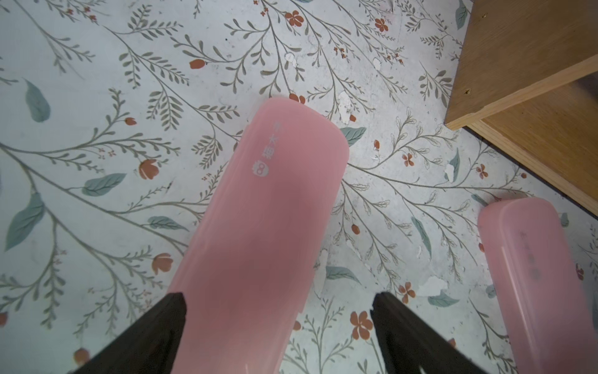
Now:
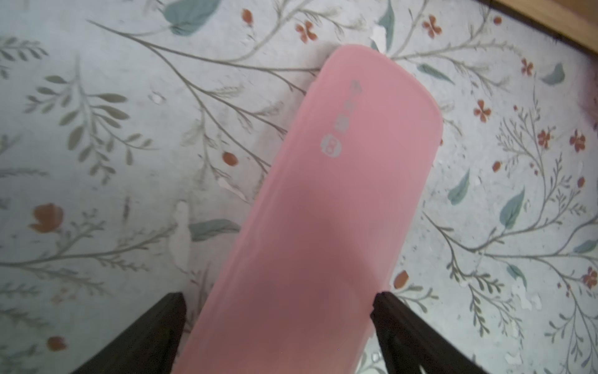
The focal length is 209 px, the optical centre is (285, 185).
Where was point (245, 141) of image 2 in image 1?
[365, 220]
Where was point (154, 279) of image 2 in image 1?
[301, 297]
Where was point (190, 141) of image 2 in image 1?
[335, 212]
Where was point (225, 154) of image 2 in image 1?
[353, 225]
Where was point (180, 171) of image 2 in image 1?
[327, 230]
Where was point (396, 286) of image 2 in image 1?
hidden
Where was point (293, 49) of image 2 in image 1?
[399, 168]
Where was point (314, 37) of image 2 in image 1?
[412, 164]
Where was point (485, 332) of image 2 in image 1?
out of view
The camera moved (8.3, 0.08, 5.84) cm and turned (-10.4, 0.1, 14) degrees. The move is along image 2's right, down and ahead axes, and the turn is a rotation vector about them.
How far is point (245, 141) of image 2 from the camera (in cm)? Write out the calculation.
In image 1: (365, 220)
Lens distortion: small
Corrected for the turn = (365, 220) rotated by (10.4, -0.1, -14) degrees = (366, 162)
Parallax in x = 366 - 245 = 121 px
Pixels from centre = 366 - 285 = 81 px
Depth = (focal length * move right - pixels from centre * move ahead) / parallax = (209 * 8.3 - 81 * 5.84) / 121 = (1734.7 - 473.04) / 121 = 1261.66 / 121 = 10.4 cm
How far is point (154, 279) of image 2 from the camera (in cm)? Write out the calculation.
In image 1: (301, 297)
Lens distortion: small, but non-square pixels can throw off triangulation
Depth ~ 9.3 cm
